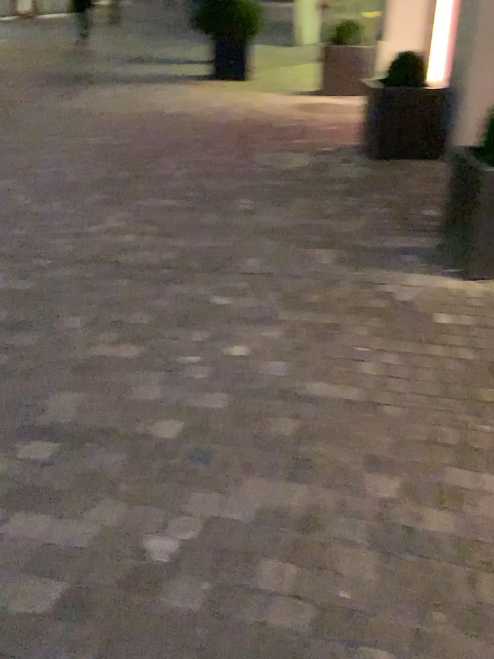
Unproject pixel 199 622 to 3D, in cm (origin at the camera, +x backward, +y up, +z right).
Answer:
(-166, -60, -10)

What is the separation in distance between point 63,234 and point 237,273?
983mm

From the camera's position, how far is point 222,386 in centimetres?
260

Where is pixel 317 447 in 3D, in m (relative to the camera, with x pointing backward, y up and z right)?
(-2.29, -0.34, 0.20)

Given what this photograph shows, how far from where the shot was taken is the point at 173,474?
7.03 feet

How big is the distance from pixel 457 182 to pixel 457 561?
220cm

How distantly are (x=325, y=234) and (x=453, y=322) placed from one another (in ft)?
3.77

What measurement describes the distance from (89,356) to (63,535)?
3.15ft

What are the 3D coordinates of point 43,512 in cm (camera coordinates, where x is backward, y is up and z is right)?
(-198, -44, -49)

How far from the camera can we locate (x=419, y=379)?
270 cm

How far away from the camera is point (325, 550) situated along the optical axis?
1890 millimetres

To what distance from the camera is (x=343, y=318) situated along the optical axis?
316 cm

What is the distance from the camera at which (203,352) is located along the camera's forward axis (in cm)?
283

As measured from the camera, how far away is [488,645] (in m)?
1.65

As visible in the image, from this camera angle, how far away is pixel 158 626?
1.65m

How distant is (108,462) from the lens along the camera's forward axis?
7.16 ft
